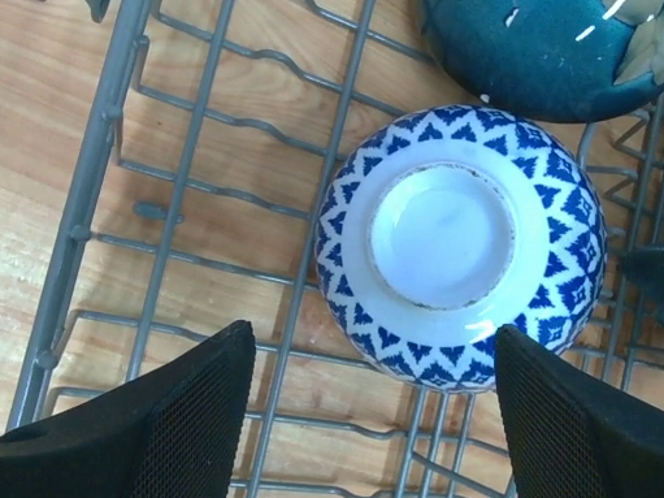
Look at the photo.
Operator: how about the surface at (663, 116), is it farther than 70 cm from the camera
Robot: no
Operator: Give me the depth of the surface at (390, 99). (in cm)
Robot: about 25.9 cm
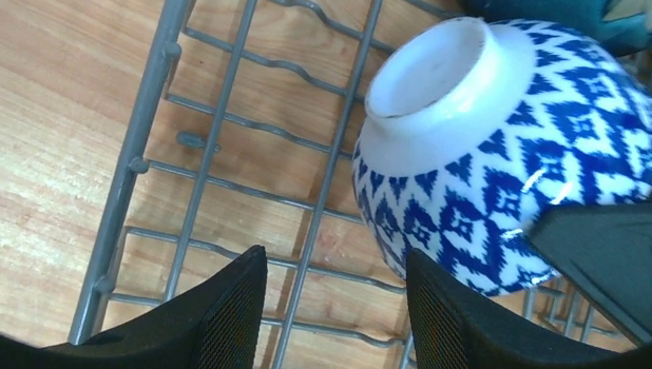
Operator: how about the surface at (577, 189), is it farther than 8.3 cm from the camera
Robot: yes
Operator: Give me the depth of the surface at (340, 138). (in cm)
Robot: about 22.5 cm
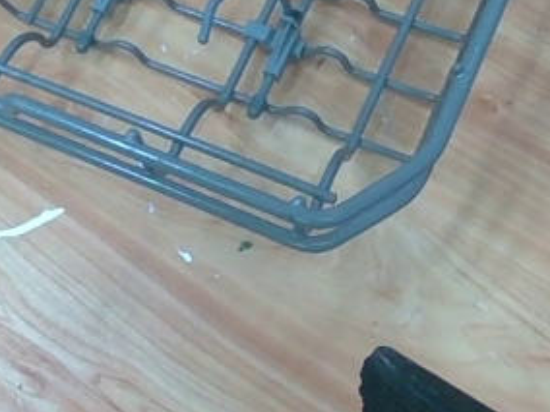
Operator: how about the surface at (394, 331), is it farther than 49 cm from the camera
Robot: no
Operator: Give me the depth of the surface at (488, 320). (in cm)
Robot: about 34.2 cm
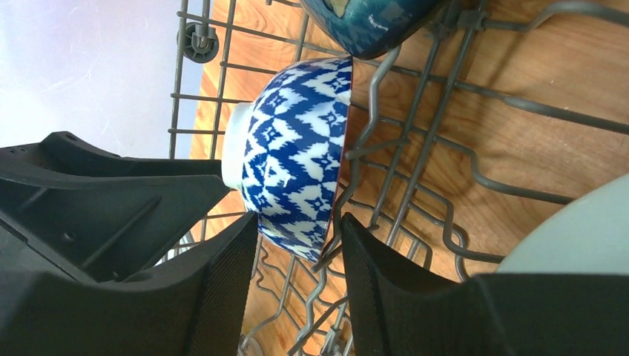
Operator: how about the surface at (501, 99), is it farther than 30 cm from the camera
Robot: no
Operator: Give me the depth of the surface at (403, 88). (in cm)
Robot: about 19.0 cm
